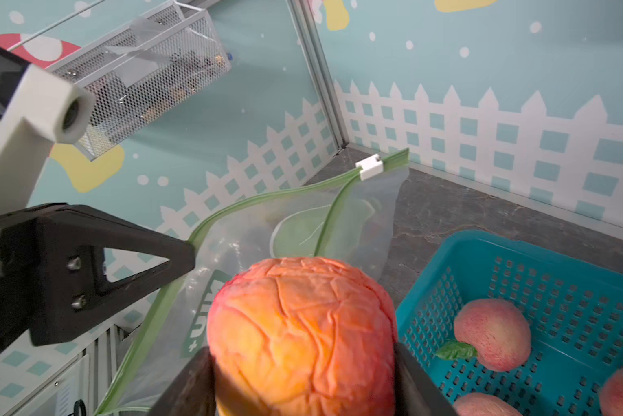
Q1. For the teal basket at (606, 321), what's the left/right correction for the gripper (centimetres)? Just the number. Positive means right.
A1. 29.0

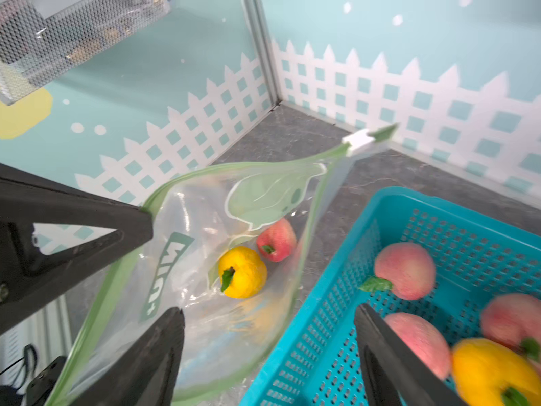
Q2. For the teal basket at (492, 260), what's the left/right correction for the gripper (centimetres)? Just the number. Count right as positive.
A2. 27.1

